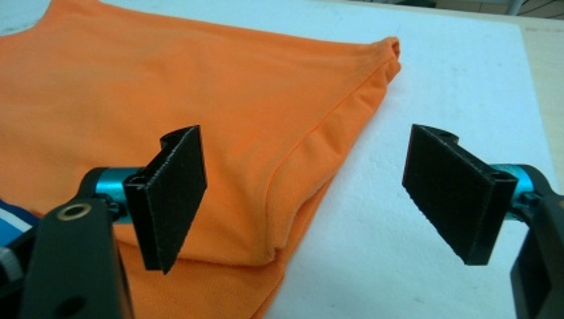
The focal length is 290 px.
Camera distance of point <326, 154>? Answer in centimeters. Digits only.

18.2

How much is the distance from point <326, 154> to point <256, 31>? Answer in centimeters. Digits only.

20.8

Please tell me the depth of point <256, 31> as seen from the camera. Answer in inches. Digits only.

12.8

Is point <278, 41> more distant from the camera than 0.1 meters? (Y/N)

Y

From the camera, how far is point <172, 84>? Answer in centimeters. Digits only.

26.4

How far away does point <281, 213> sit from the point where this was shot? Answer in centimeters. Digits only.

14.6

